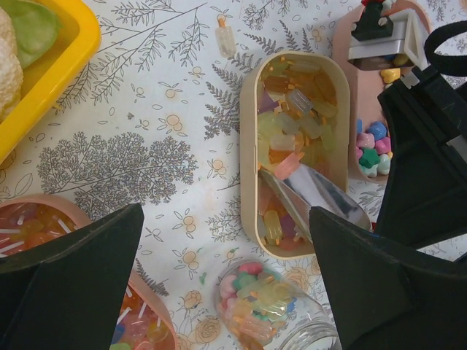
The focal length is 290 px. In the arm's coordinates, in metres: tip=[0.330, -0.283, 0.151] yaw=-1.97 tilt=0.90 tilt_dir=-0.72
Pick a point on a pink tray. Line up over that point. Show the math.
Pink tray: pixel (365, 84)
Spot straight below the gripper: (177, 191)
Offset right in the image ≈ 0.216 m
Offset up in the image ≈ 0.119 m
Image right, in the arm's axes = (cos(yaw), sin(yaw)) = (cos(-1.97), sin(-1.97)) = (-0.389, -0.921)
Image up, in the arm's axes = (-sin(yaw), cos(yaw)) = (0.921, -0.389)
Move = offset right × image right + offset up × image up = 0.216 × (-0.389, -0.921) + 0.119 × (0.921, -0.389) = (0.026, -0.245) m
Goal = tip + move = (0.330, -0.283) + (0.026, -0.245) = (0.356, -0.528) m
Length of the move = √(0.026² + (-0.245)²) = 0.246 m
Already lined up (within 0.02 m)? 0.246 ≥ 0.02, so no
